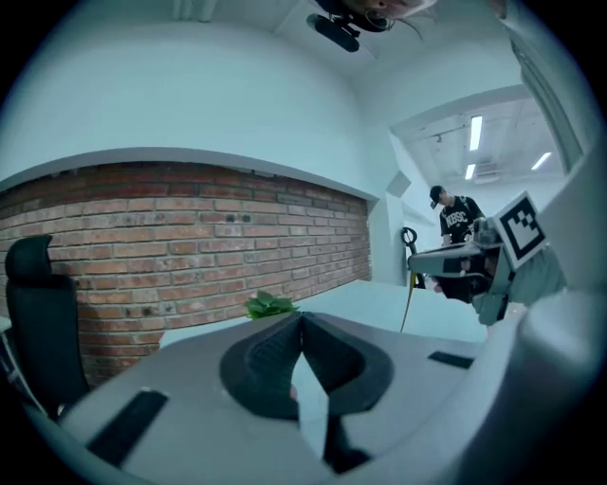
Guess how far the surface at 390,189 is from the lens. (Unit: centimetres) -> About 108.8 centimetres
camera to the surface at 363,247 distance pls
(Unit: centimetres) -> About 113.6 centimetres
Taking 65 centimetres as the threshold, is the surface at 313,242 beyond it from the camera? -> Yes
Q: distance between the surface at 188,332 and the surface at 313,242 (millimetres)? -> About 734 millimetres
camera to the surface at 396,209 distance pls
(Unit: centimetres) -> About 117.6 centimetres
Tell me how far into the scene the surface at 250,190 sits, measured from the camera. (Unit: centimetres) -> About 62.2 centimetres
